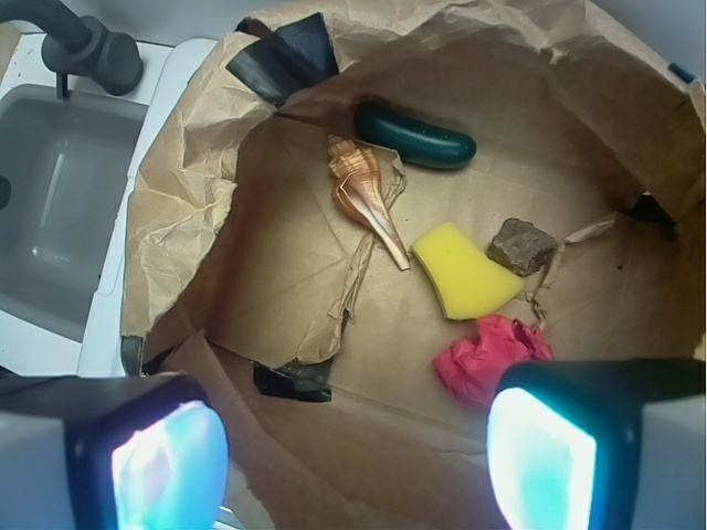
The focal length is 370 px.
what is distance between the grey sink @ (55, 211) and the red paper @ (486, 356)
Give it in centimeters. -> ~39.0 centimeters
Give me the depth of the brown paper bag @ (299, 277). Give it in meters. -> ~0.227 meters
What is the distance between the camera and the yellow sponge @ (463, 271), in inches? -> ~7.5 inches
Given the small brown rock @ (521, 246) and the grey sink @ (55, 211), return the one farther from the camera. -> the grey sink
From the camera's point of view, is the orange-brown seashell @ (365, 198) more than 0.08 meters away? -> yes
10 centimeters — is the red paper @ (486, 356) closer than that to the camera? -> no
